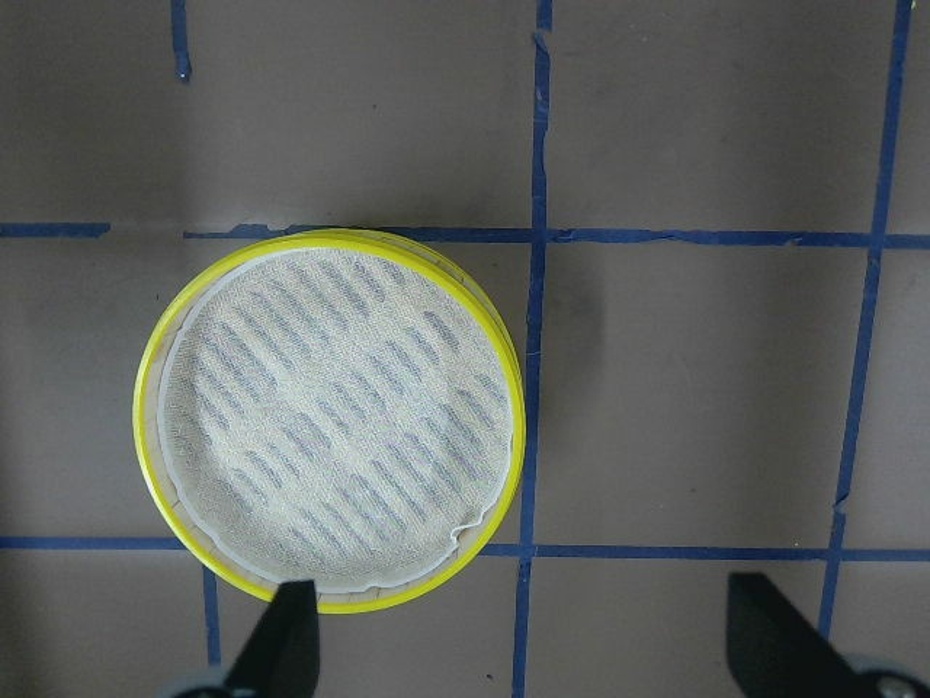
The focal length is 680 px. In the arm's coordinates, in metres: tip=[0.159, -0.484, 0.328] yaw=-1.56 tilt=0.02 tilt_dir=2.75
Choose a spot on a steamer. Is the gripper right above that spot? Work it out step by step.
Steamer: pixel (334, 435)
Going straight down, the gripper lands at: (492, 393)
Offset right in the image ~ -0.096 m
Offset up in the image ~ -0.024 m
Image right, in the arm's axes = (cos(yaw), sin(yaw)) = (cos(-1.56), sin(-1.56)) = (0.011, -1.000)
Image up, in the arm's axes = (-sin(yaw), cos(yaw)) = (1.000, 0.011)
Move = offset right * image right + offset up * image up = -0.096 * (0.011, -1.000) + (-0.024) * (1.000, 0.011) = (-0.025, 0.096) m
New position = tip + move = (0.159, -0.484) + (-0.025, 0.096) = (0.134, -0.388) m
Distance to move = sqrt((-0.025)**2 + 0.096**2) = 0.099 m
Lined up (within 0.02 m)? 0.099 >= 0.02, so no
